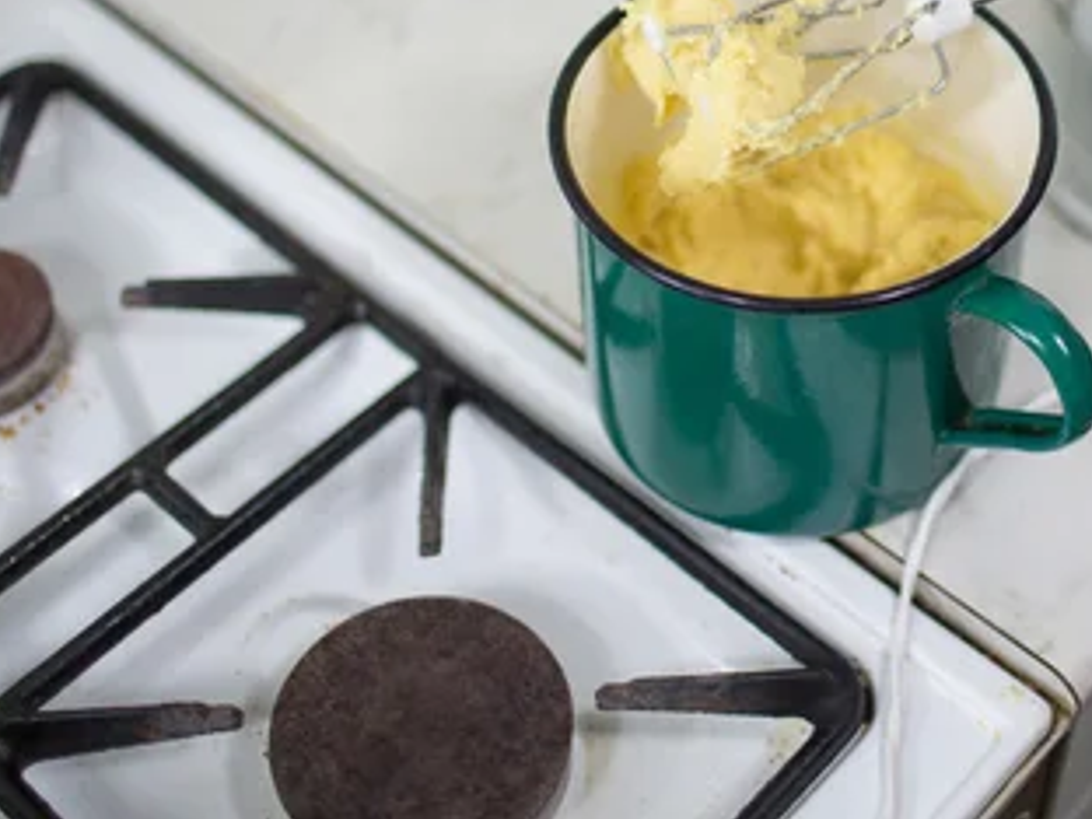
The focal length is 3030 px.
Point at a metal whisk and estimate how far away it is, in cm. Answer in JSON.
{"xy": [862, 1], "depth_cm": 88.8}
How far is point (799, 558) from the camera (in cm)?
87.4
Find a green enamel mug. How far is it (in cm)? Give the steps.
Position in the image: (838, 355)
Edge pixels: (586, 341), (1034, 292)
Apparent size = √((1034 - 586)² + (341 - 292)²) = 451 px
Physical size ≈ 12.4 cm
Distance = focal length × physical size / apparent size = 3030 × 12.4 / 451 = 83.3 cm
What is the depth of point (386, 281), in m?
0.941
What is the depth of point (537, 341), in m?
0.921
